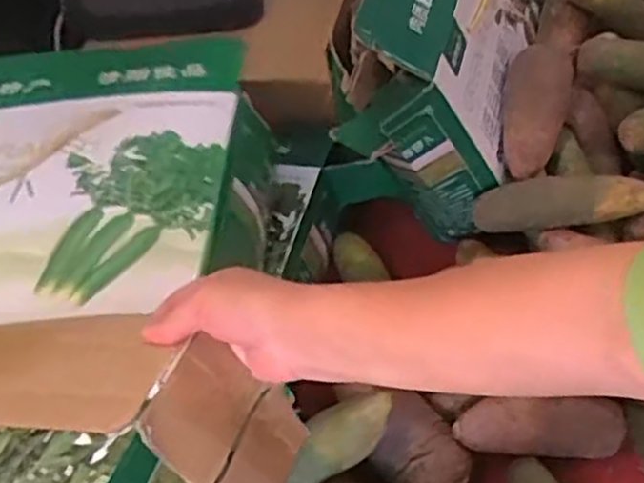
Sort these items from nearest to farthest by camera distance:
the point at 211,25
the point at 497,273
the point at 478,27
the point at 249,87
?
the point at 497,273 < the point at 478,27 < the point at 249,87 < the point at 211,25

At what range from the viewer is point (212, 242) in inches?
25.96

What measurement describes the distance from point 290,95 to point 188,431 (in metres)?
0.554

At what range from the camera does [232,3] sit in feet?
3.380

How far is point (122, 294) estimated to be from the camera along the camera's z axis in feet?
2.074

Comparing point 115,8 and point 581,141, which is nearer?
point 581,141

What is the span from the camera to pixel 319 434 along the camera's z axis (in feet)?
2.299

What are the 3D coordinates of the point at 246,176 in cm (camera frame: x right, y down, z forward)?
(-6.8, -6.2, 75.3)

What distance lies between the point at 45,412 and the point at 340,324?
0.186 metres

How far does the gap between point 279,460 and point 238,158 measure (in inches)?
12.55

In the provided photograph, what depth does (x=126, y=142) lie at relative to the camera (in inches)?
28.97

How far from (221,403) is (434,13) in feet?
1.520

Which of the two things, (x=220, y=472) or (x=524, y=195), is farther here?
(x=524, y=195)

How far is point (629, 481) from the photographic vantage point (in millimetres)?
697

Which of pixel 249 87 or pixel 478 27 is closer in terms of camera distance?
pixel 478 27

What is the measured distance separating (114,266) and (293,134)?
0.354 meters

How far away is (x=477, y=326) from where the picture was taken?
1.213ft

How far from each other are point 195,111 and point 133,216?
14.3cm

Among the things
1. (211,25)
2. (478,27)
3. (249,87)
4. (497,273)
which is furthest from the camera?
(211,25)

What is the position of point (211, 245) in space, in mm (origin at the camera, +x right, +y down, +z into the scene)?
(-88, 4, 654)

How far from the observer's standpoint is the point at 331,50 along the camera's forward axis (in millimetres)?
825

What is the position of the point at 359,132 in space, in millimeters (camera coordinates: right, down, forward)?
(42, -112, 776)

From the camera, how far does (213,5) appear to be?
40.70 inches
